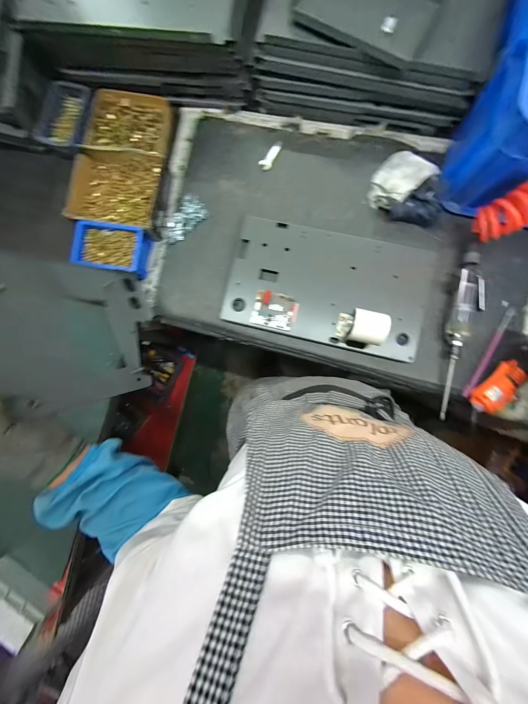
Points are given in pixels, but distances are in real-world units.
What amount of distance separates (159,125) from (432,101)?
0.60 metres

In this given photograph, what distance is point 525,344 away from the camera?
19.55 inches

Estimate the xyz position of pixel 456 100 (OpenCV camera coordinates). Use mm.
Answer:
(384, -503, 494)

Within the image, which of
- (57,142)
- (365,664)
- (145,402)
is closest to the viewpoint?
(365,664)

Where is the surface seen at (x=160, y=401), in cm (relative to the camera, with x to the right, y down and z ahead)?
(-45.0, 21.6, 105.7)

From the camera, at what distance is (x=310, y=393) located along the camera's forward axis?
39.6cm

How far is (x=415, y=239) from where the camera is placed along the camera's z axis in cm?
53.9

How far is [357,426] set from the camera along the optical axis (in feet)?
0.88

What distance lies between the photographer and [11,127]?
55.3 centimetres

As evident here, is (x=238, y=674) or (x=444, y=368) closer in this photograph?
(x=238, y=674)

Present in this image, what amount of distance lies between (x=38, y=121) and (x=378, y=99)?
2.521 ft

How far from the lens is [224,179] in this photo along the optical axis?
1.932 feet

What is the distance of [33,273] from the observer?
0.36 m

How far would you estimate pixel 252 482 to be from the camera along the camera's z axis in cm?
20.6

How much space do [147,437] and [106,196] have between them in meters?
0.89

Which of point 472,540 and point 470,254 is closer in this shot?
point 472,540

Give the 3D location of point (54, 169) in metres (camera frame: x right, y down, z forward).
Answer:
(-0.537, -0.467, 0.627)

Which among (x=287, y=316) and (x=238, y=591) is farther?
(x=287, y=316)

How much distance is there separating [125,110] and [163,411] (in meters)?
0.97

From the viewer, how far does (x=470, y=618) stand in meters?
0.14

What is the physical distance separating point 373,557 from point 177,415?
1041 mm

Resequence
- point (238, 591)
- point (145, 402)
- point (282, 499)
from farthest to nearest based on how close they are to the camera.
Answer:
point (145, 402)
point (282, 499)
point (238, 591)

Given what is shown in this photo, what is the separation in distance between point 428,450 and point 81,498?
383 millimetres
